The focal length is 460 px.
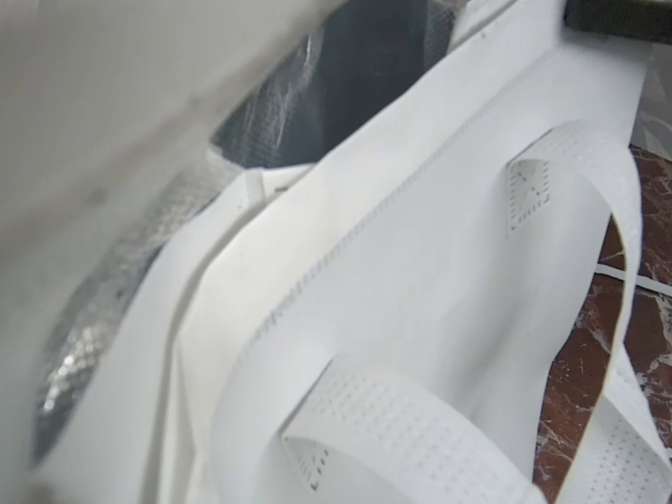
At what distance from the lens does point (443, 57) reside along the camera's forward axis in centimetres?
12.3

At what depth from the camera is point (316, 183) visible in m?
0.091

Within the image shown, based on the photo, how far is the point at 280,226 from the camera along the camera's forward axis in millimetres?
84

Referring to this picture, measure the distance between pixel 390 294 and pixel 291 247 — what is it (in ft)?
0.135

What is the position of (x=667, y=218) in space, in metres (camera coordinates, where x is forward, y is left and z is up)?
(0.567, -0.332, 0.027)

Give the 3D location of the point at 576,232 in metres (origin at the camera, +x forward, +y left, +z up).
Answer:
(0.188, -0.082, 0.005)

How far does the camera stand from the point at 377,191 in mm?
107

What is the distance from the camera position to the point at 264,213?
0.265ft

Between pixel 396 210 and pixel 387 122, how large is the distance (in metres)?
0.019

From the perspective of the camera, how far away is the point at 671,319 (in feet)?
1.495

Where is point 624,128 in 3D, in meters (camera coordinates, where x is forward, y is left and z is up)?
(0.187, -0.095, 0.038)

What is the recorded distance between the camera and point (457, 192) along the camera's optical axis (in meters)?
0.136

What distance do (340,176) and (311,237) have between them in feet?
0.044

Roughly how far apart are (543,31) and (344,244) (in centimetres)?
9.2

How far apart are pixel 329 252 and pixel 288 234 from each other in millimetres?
13

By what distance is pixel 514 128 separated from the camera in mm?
149

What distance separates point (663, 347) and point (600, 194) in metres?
0.315

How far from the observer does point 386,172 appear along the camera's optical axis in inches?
4.27
